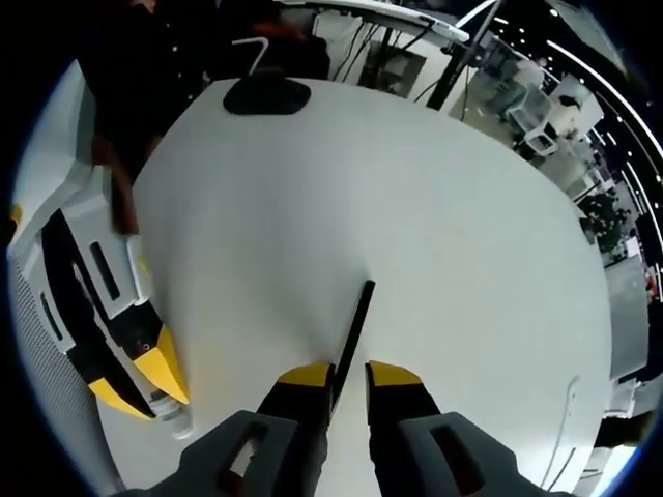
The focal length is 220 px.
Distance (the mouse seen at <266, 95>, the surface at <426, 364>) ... 27.8 cm
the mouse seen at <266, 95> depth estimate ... 16.9 cm
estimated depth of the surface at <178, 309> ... 11.2 cm
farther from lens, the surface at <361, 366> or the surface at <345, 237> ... the surface at <345, 237>
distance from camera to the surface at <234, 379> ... 10.6 cm
